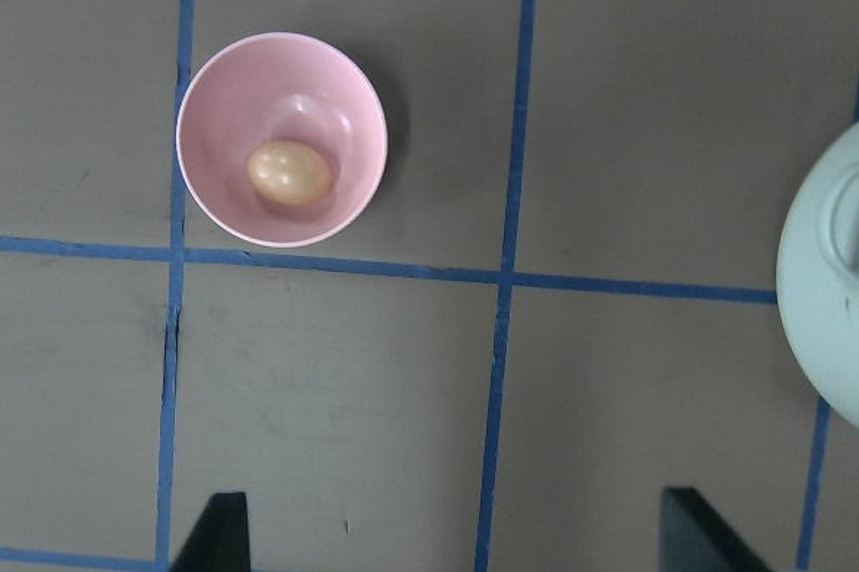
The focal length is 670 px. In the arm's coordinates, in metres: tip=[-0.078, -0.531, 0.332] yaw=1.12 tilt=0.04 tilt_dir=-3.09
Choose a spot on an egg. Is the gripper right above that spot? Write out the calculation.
Egg: pixel (289, 173)
Spot straight below the gripper: (423, 311)
Error right in the picture ≈ -0.090 m
Error up in the picture ≈ 0.098 m
Picture right, in the arm's axes = (cos(yaw), sin(yaw)) = (cos(1.12), sin(1.12)) = (0.436, 0.900)
Picture up, in the arm's axes = (-sin(yaw), cos(yaw)) = (-0.900, 0.436)
Move = error right · picture right + error up · picture up = -0.090 · (0.436, 0.900) + 0.098 · (-0.900, 0.436) = (-0.127, -0.038) m
Target = tip + move = (-0.078, -0.531) + (-0.127, -0.038) = (-0.205, -0.569) m
Distance to move = √((-0.127)² + (-0.038)²) = 0.133 m
Lined up (within 0.02 m)? 0.133 ≥ 0.02, so no
